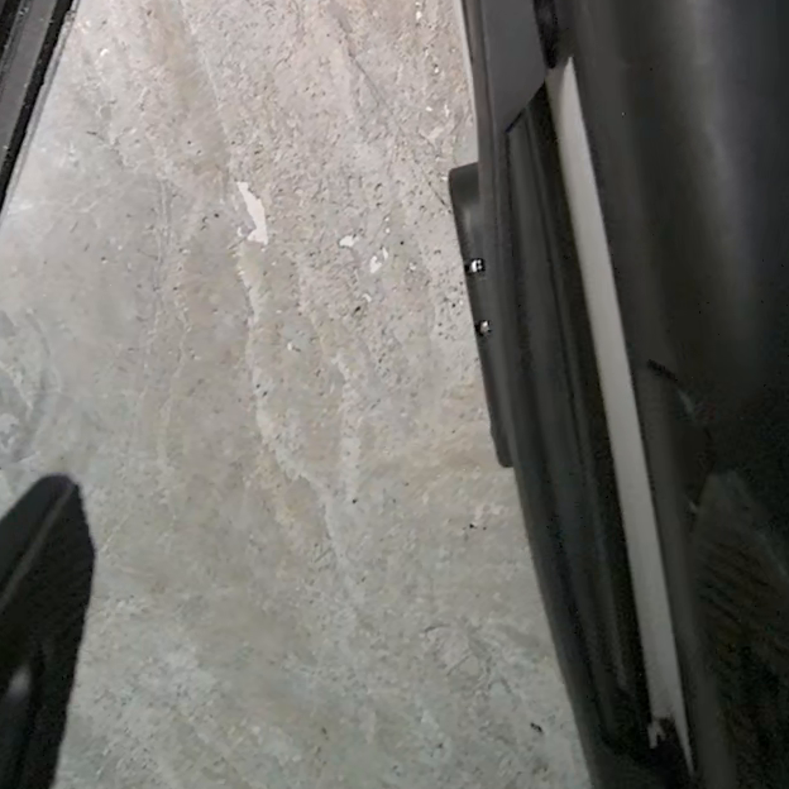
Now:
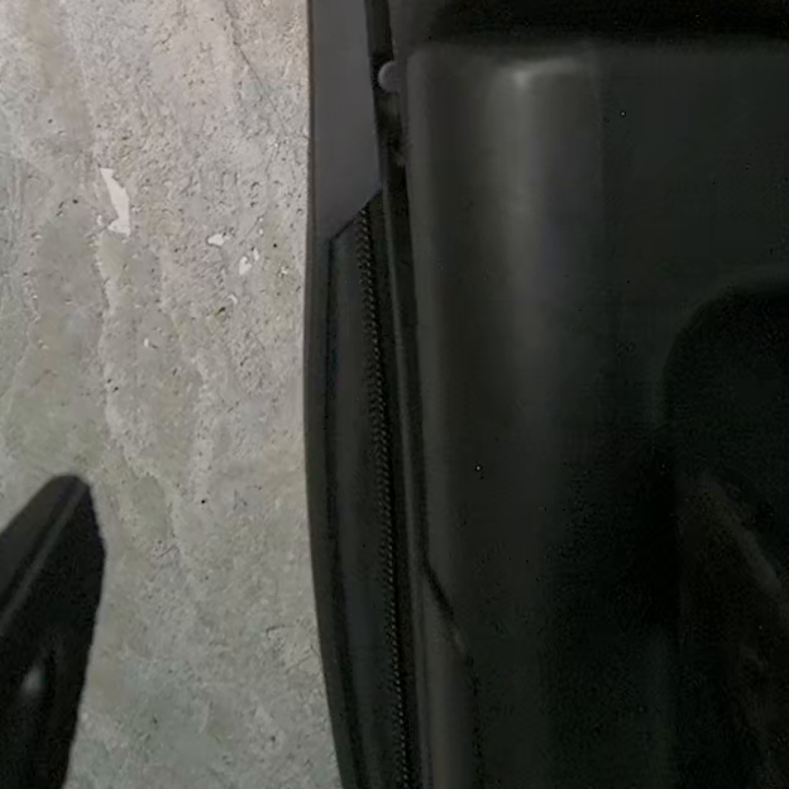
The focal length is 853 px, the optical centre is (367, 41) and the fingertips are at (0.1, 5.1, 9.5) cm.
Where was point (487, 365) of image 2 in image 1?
[679, 142]
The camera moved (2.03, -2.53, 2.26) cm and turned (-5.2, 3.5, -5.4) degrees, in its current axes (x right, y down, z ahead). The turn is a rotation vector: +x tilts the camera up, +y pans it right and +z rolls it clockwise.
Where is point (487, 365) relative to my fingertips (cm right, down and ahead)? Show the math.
Same point in image 1: (679, 142)
Lens distortion: small
Corrected for the turn = (679, 142) rotated by (5.2, -3.5, 5.4) degrees = (612, 89)
Shift in y = 89 - 365 = -276 px
Pixels from centre = 89 - 41 = 48 px
Depth = (focal length · move down - pixels from centre · move ahead) / shift = (853 · (-2.53) - 48 · 2.26) / (-276) = (-2158.09 - 108.48) / (-276) = -2266.57 / (-276) = 8.2 cm
Right of the camera ≈ 1.1 cm
Down from the camera ≈ 2.9 cm
From the fingertips = (right, down, depth) - fingertips = (1.1, 2.9, 8.2) - (0.1, 5.1, 9.5) = (1.0, -2.2, -1.3) cm
Between the fingers? no
